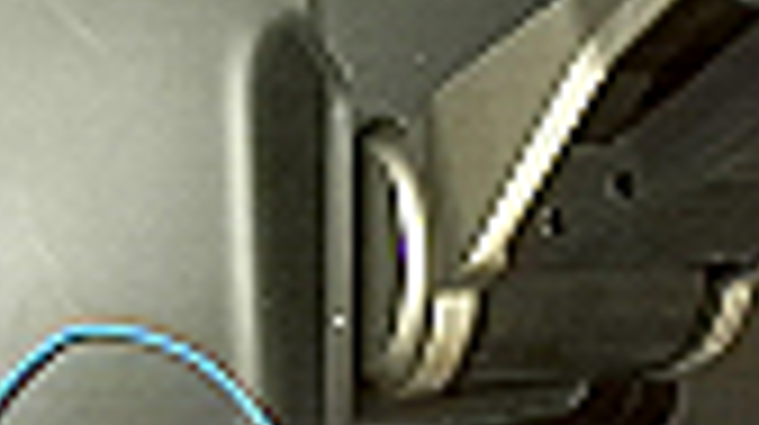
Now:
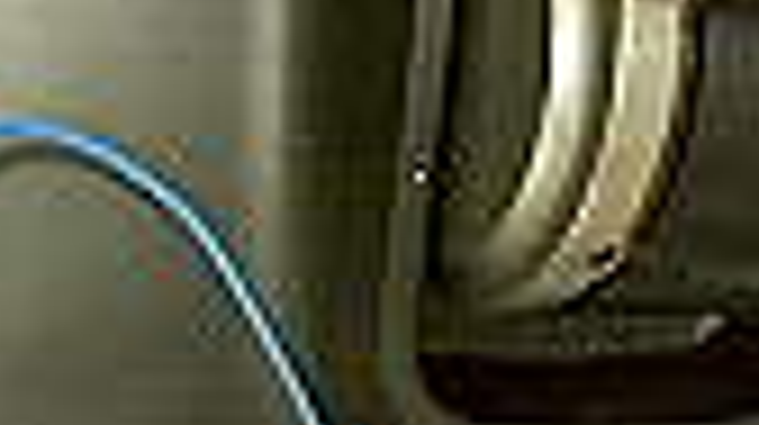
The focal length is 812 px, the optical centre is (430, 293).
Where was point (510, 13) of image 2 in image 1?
[386, 220]
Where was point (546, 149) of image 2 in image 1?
[412, 301]
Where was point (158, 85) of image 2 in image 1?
[174, 280]
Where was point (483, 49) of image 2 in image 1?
[374, 240]
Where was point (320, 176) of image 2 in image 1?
[282, 324]
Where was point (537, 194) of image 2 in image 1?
[411, 327]
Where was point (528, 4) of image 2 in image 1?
[394, 217]
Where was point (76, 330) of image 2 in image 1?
out of view
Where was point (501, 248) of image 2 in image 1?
[396, 360]
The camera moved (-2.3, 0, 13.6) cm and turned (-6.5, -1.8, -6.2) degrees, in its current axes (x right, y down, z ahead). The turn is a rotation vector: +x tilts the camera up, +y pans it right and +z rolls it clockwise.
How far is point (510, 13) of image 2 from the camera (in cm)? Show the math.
Same point in image 1: (386, 220)
Lens distortion: small
Without the rotation = (386, 220) rotated by (6.5, 1.8, 6.2) degrees = (424, 123)
Shift in y = 123 - 13 = 110 px
Pixels from centre = 123 - 293 = -170 px
Depth = (focal length * move down - pixels from centre * move ahead) / shift = (812 * 0 - (-170) * 13.6) / 110 = (0 - (-2312)) / 110 = 2312 / 110 = 21.0 cm
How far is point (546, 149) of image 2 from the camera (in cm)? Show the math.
Same point in image 1: (412, 301)
Lens distortion: small
Without the rotation = (412, 301) rotated by (6.5, 1.8, 6.2) degrees = (442, 208)
Shift in x = 442 - 546 = -104 px
Pixels from centre = 442 - 430 = 12 px
Depth = (focal length * move right - pixels from centre * move ahead) / shift = (812 * (-2.3) - 12 * 13.6) / (-104) = (-1867.6 - 163.2) / (-104) = -2030.8 / (-104) = 19.5 cm
